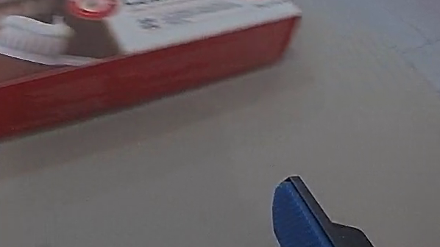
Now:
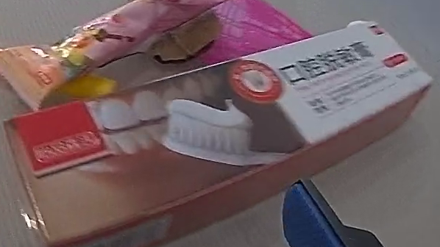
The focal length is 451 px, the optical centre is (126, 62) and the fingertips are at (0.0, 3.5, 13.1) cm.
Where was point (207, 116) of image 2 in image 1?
[34, 27]
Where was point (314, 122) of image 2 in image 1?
[138, 36]
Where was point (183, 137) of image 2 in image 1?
[7, 42]
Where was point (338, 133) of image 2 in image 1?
[165, 47]
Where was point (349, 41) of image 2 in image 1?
out of view
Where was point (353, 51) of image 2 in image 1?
out of view
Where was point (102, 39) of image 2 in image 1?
out of view
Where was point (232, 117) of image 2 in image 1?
[55, 28]
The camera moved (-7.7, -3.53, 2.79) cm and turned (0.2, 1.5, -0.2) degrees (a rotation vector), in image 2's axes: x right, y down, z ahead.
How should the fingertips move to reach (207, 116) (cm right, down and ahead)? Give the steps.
In image 1: (34, 27)
Lens distortion: small
With the camera's turn undone = (34, 27) rotated by (-0.2, -1.5, 0.2) degrees = (22, 28)
Shift in x = 22 - 207 = -185 px
Pixels from centre = 22 - 126 = -104 px
Depth = (focal length · move right - pixels from centre · move ahead) / shift = (451 · (-7.7) - (-104) · 2.79) / (-185) = (-3472.7 - (-290.16)) / (-185) = -3182.54 / (-185) = 17.2 cm
Right of the camera = (x - centre x) · depth / focal length = (207 - 126) · 17.2 / 451 = 3.1 cm
Down from the camera = (y - centre y) · depth / focal length = (116 - 62) · 17.2 / 451 = 2.1 cm
Offset = (right, down, depth) - fingertips = (3.1, 2.1, 17.2) - (0.0, 3.5, 13.1) = (3.1, -1.4, 4.1) cm
Between the fingers? no
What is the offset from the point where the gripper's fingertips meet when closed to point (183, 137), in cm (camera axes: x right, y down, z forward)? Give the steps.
In image 1: (7, 42)
Lens distortion: small
With the camera's turn undone = (7, 42) rotated by (-0.2, -1.5, 0.2) degrees = (-6, 43)
Shift in x = -6 - 183 = -189 px
Pixels from centre = -6 - 126 = -132 px
Depth = (focal length · move right - pixels from centre · move ahead) / shift = (451 · (-7.7) - (-132) · 2.79) / (-189) = (-3472.7 - (-368.28)) / (-189) = -3104.42 / (-189) = 16.4 cm
Right of the camera = (x - centre x) · depth / focal length = (183 - 126) · 16.4 / 451 = 2.1 cm
Down from the camera = (y - centre y) · depth / focal length = (137 - 62) · 16.4 / 451 = 2.7 cm
Offset = (right, down, depth) - fingertips = (2.1, 2.7, 16.4) - (0.0, 3.5, 13.1) = (2.1, -0.8, 3.3) cm
Between the fingers? no
